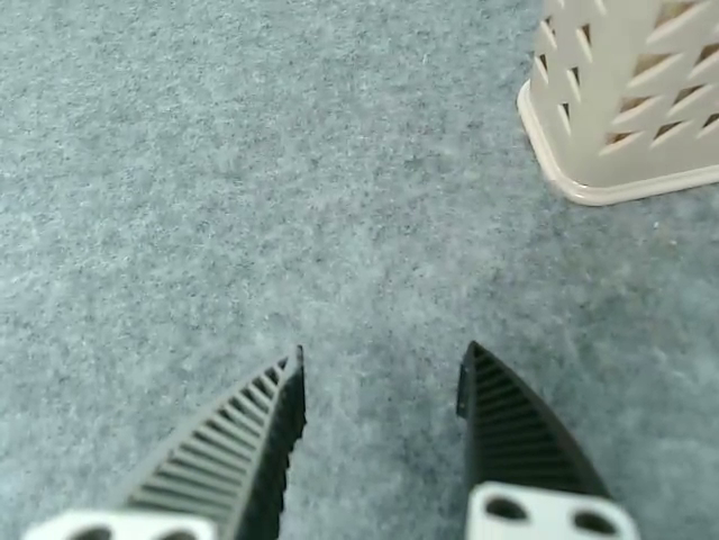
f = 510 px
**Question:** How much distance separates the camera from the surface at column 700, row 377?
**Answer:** I'd say 147 millimetres.

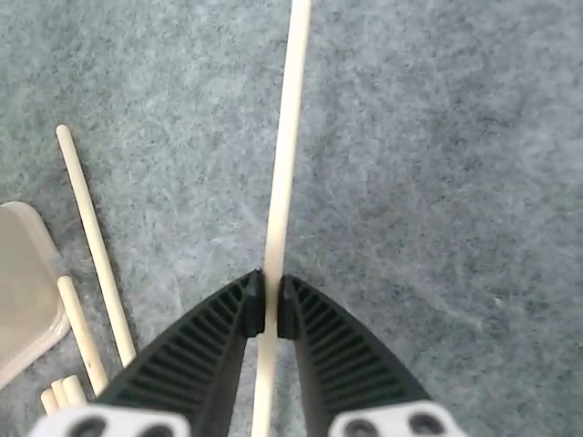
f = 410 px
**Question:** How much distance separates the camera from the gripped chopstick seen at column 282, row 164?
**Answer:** I'd say 132 millimetres.

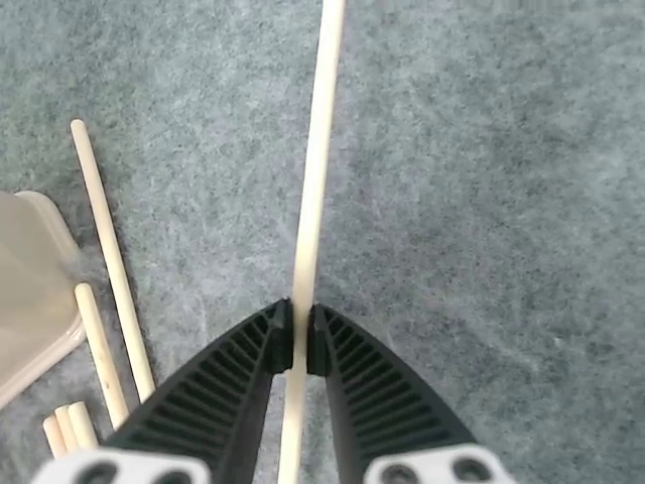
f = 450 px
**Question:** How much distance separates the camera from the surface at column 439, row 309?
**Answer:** I'd say 145 millimetres.

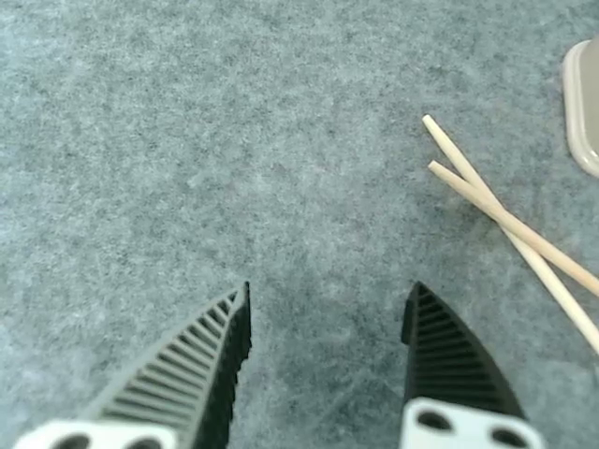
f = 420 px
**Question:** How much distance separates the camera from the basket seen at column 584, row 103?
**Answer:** I'd say 161 millimetres.

